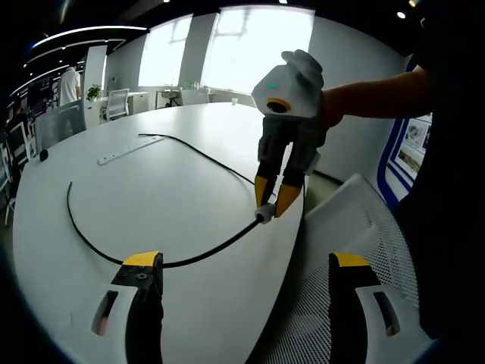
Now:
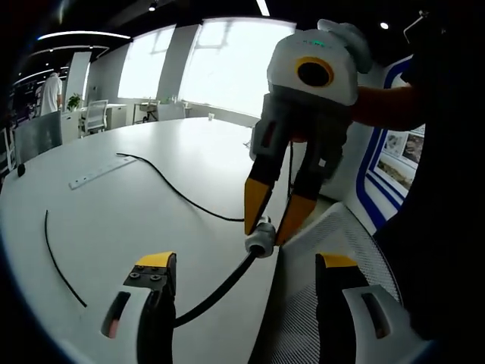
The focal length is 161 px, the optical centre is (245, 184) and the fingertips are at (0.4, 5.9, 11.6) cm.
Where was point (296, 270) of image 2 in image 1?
[317, 239]
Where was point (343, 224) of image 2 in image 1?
[362, 194]
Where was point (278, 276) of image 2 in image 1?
[300, 244]
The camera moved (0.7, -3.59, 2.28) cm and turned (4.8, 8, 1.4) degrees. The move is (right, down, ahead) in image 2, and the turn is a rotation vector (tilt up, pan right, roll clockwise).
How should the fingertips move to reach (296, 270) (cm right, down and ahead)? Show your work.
Match in image 1: (317, 239)
Lens distortion: too large to triangulate
Depth ~ 26.6 cm
Right of the camera ~ 9.9 cm
Down from the camera ~ 16.5 cm
Offset = (right, down, depth) - fingertips = (9.9, 16.5, 26.6) - (0.4, 5.9, 11.6) = (9.5, 10.6, 15.0) cm
Is that point where the fingertips would close? no
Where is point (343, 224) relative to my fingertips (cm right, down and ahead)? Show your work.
Match in image 1: (362, 194)
Lens distortion: too large to triangulate
Depth ~ 23.6 cm
Right of the camera ~ 17.1 cm
Down from the camera ~ 7.1 cm
Offset = (right, down, depth) - fingertips = (17.1, 7.1, 23.6) - (0.4, 5.9, 11.6) = (16.7, 1.2, 12.0) cm
Is that point where the fingertips would close? no
